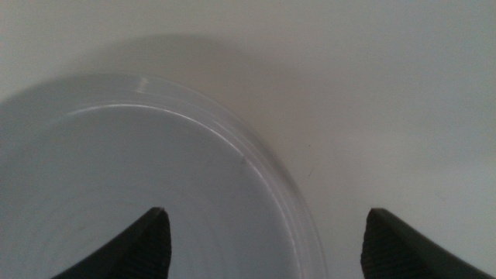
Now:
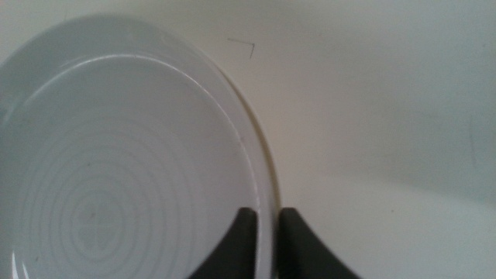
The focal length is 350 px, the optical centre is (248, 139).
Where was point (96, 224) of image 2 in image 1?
out of view
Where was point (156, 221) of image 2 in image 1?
out of view
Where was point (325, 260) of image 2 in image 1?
on the gripper
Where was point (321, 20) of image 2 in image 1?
out of view
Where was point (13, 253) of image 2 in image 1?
out of view
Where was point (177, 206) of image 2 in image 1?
out of view
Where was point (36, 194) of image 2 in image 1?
out of view
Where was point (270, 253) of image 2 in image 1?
out of view
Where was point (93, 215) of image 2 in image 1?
out of view
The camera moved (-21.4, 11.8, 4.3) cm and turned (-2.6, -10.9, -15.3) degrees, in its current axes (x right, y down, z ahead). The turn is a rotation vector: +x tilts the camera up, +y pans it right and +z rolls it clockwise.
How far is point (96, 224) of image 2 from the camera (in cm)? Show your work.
Match in image 1: out of view, so can't triangulate
Depth ≈ 19.1 cm
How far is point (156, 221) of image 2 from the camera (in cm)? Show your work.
Match in image 1: out of view, so can't triangulate
Depth ≈ 18.2 cm
